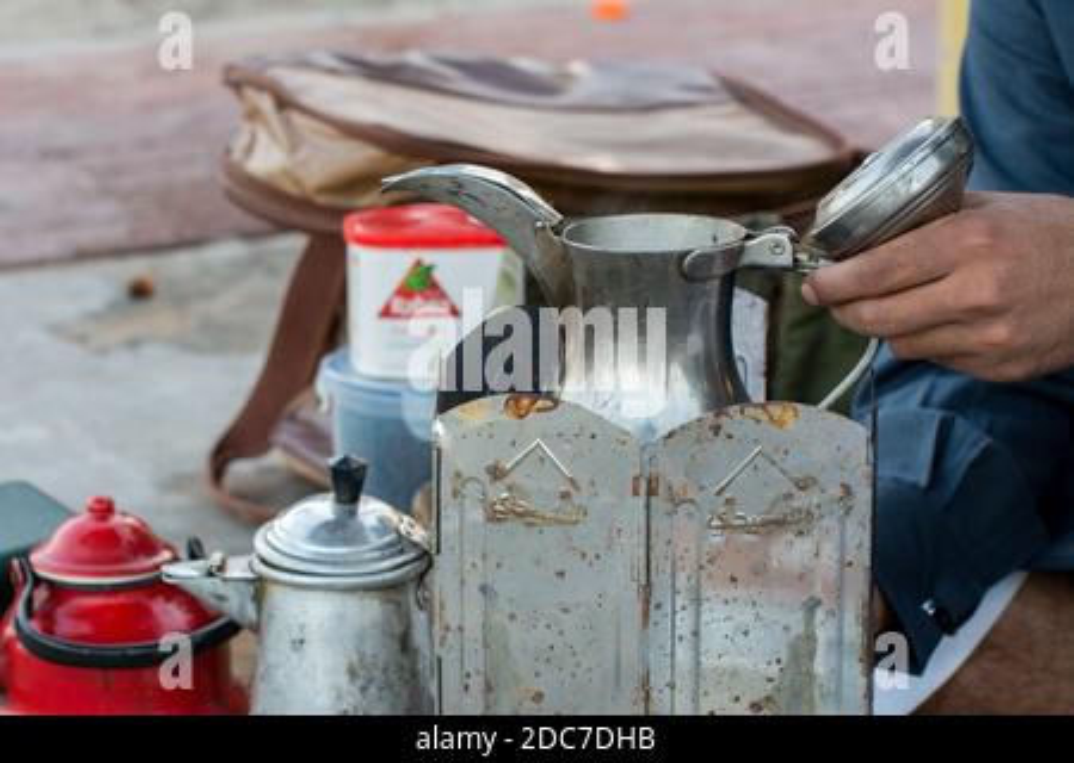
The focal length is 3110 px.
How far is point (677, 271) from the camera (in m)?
1.740
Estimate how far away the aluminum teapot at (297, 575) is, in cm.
179.4
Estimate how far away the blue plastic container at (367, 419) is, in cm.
279.6
